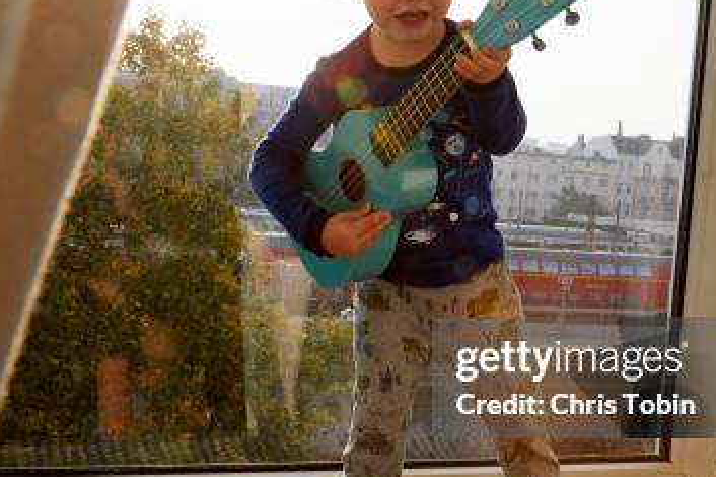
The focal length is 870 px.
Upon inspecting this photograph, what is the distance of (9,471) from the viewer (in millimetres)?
965

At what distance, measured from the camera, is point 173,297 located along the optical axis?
998 millimetres

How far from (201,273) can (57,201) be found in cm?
78

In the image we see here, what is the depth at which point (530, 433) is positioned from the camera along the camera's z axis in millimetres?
993

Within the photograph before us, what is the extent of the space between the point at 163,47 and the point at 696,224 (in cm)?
73

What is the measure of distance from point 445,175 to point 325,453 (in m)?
0.38

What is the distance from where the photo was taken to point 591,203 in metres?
1.17

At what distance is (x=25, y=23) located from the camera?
208 mm

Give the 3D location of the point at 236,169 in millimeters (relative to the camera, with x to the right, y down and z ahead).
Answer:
(-141, -80, 1002)

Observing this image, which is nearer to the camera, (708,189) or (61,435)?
(61,435)

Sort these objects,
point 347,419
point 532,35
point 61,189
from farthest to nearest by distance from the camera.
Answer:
point 347,419
point 532,35
point 61,189

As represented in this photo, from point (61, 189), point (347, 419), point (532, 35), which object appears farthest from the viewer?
point (347, 419)

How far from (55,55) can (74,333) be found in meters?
0.81

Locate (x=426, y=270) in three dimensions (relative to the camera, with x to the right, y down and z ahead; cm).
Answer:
(7, 4, 95)

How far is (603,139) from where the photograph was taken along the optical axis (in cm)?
116

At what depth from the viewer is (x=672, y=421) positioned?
1216 millimetres

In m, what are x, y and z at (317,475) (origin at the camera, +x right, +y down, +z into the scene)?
(-0.05, 0.29, 1.05)

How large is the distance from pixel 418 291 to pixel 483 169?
0.15 m

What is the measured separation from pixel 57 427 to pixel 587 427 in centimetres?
68

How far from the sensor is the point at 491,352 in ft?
3.24

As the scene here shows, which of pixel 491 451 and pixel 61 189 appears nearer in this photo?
pixel 61 189

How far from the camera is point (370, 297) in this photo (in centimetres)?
98
